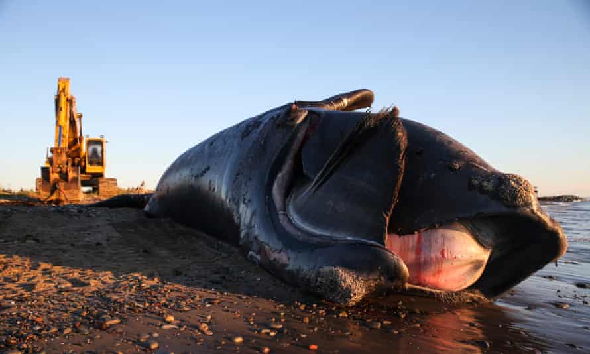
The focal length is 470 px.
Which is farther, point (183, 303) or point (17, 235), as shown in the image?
point (17, 235)

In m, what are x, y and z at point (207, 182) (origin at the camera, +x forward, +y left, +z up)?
(4.62, 0.87, -0.06)

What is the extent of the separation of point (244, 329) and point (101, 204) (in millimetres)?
5742

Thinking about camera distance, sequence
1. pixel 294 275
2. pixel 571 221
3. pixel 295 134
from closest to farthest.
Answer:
pixel 294 275 → pixel 295 134 → pixel 571 221

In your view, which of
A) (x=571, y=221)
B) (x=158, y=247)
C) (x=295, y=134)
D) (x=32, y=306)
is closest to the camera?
(x=32, y=306)

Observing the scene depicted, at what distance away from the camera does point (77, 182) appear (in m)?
14.3

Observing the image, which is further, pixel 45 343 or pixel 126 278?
pixel 126 278

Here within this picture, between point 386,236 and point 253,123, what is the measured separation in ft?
6.68

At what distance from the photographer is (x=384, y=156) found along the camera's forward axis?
2926mm

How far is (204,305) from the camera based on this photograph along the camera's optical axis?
2.67 meters

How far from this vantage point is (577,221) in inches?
468

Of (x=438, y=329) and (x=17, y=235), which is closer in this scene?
(x=438, y=329)

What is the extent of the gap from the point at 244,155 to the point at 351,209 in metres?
1.50

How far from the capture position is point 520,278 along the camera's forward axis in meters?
3.06

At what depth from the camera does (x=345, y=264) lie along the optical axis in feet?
8.74

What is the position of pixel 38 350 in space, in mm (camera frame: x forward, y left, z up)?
(1931, 1061, -718)

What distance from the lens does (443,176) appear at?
293 centimetres

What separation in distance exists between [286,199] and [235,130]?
153 cm

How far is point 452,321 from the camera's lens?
275 centimetres

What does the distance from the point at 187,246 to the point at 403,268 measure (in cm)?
248

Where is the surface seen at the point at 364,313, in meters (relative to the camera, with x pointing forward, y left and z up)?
(2.73, -0.41, -0.80)

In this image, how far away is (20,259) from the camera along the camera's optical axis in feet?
12.0

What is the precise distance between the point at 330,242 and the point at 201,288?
0.93 meters
